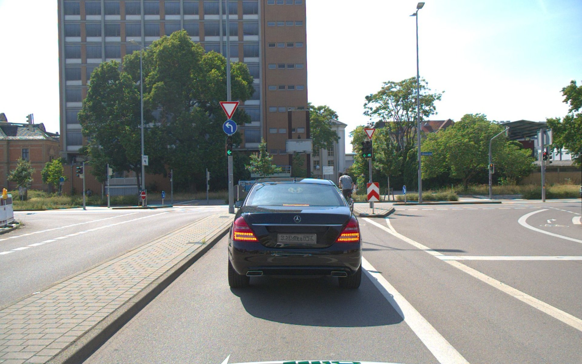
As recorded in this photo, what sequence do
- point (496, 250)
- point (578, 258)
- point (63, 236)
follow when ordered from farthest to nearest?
point (63, 236)
point (496, 250)
point (578, 258)

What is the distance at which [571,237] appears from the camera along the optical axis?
13159 mm

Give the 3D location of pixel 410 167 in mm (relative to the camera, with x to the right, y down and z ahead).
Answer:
(16067, -1592, 68591)

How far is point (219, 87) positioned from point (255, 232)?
183 feet

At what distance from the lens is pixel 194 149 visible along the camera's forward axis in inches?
2336

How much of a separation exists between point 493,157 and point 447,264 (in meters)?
43.9

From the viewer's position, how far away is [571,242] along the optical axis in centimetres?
1211

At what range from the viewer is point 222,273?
26.0ft

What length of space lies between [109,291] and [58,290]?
661 mm

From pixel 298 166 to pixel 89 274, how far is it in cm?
6344

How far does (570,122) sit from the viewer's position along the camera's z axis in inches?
2160

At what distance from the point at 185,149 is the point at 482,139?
1318 inches

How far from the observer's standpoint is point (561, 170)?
210 feet

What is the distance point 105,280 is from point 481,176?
59.0m

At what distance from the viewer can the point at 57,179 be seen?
6812 cm

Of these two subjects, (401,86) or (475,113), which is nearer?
(475,113)

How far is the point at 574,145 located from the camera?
173ft

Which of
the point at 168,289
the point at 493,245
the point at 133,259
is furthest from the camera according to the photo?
the point at 493,245

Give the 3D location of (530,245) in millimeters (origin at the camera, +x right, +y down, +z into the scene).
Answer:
(5560, 1508, 11618)

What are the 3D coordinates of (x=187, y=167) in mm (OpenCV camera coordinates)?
(-12779, -1269, 57837)

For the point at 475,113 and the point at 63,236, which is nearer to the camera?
the point at 63,236

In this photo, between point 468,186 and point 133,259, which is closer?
point 133,259

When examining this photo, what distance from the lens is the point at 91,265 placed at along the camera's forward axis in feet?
29.0
